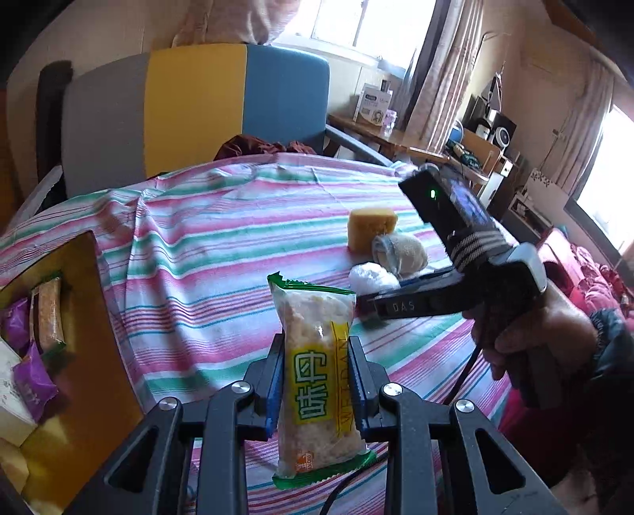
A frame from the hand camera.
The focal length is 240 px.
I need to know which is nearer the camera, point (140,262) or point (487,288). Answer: Point (487,288).
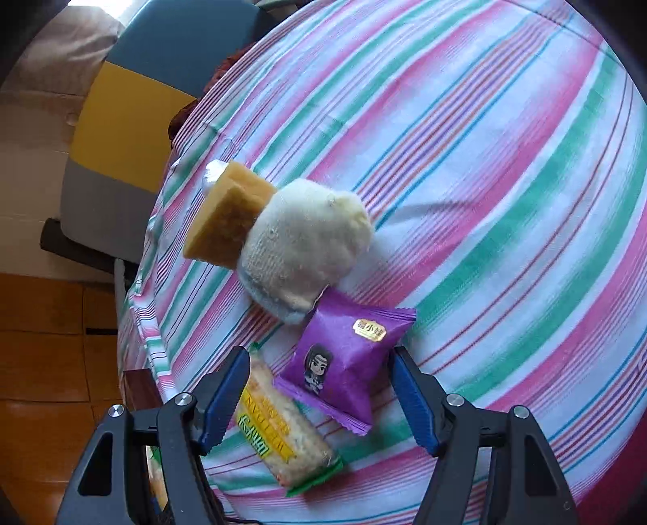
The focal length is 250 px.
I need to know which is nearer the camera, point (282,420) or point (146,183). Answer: Point (282,420).
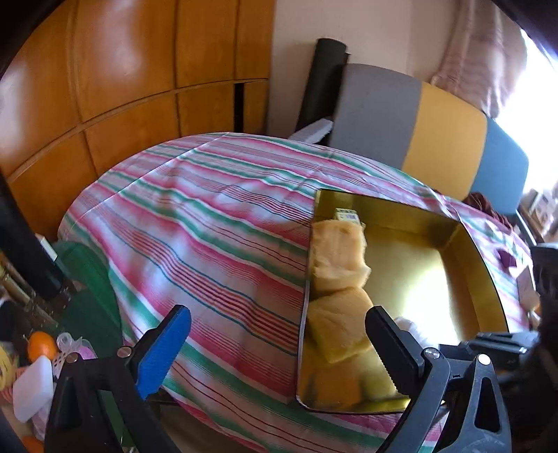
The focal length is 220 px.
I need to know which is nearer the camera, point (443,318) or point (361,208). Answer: Point (443,318).
